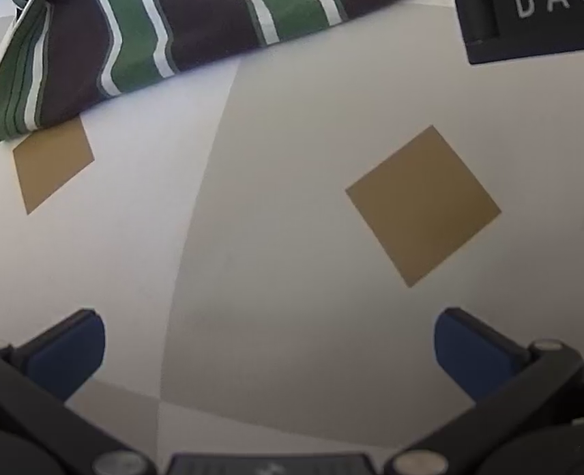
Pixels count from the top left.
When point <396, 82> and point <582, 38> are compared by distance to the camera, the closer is point <582, 38>.
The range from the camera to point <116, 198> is 8.2 inches.
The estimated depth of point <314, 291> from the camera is 7.1 inches.
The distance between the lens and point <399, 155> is 7.4 inches.
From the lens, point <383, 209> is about 7.2 inches away.
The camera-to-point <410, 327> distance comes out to 6.7 inches.
